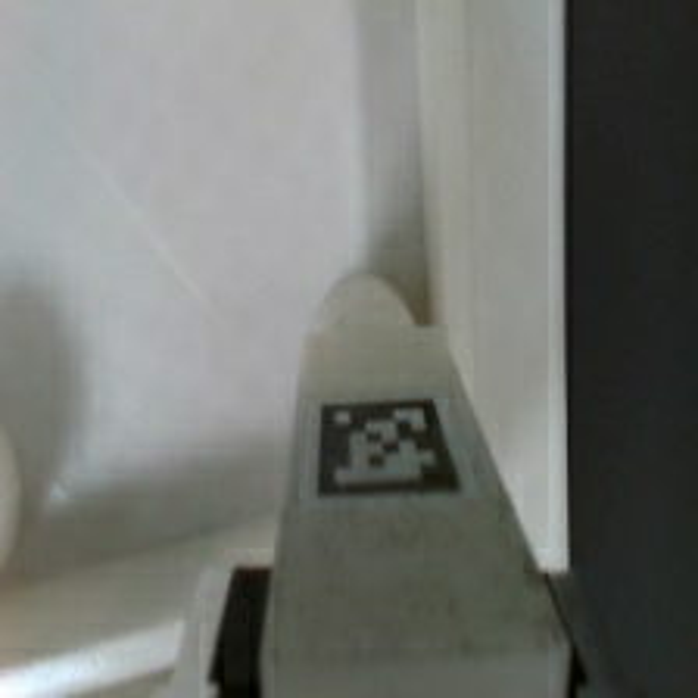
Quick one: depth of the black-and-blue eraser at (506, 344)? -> This image doesn't seem to have a black-and-blue eraser in it.
Find the depth of the panel at (188, 250). -> 13.0 centimetres
From where this photo was taken, how far away is the point at (599, 282)? -> 14.1 centimetres
What is the depth value of the point at (60, 465)? -> 13.5 centimetres
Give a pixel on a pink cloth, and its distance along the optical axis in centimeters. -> The camera can't see the pink cloth from here.
